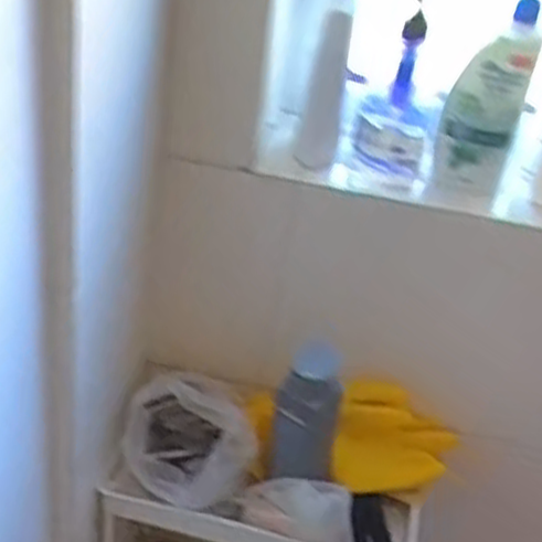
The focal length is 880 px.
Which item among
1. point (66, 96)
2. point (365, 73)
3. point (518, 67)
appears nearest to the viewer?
point (66, 96)

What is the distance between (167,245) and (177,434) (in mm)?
229

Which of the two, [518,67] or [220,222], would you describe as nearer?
[518,67]

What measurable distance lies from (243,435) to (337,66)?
1.452 feet

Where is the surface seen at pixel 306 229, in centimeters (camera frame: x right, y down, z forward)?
(4.0, -4.8, 100.7)

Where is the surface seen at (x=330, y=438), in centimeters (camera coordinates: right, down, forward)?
(6.7, 18.9, 99.0)

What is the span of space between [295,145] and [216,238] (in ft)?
0.476

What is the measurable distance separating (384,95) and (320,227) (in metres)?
0.162

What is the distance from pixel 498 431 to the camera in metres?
1.294

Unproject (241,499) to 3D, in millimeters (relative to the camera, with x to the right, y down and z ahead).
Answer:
(-35, 270, 1030)

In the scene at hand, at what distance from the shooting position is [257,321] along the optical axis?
3.641ft

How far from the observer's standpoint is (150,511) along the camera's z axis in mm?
990

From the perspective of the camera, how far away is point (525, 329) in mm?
1161

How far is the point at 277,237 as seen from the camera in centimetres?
102.6

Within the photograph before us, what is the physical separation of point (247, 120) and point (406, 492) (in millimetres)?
472

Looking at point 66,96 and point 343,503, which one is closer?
point 66,96

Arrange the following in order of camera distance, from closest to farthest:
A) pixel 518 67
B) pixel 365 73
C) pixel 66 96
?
1. pixel 66 96
2. pixel 518 67
3. pixel 365 73

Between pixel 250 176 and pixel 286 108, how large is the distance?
0.140m

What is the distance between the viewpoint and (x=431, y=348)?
1.172m

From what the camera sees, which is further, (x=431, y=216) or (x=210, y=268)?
(x=210, y=268)

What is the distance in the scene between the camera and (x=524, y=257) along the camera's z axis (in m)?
1.045

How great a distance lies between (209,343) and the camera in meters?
1.137

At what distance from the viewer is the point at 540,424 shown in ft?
4.103
